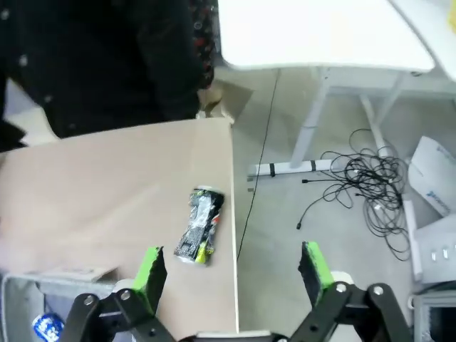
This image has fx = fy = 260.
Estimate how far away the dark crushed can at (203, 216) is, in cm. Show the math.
Actual span ≈ 10.6 cm
Opposite edges: (191, 261), (212, 189)
Apparent span = √((212 − 191)² + (261 − 189)²) = 75 px
Distance = focal length × actual span ÷ apparent span = 260 × 10.6 ÷ 75 = 36.7 cm
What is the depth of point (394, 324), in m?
0.066
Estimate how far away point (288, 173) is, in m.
1.339
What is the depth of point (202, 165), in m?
0.439
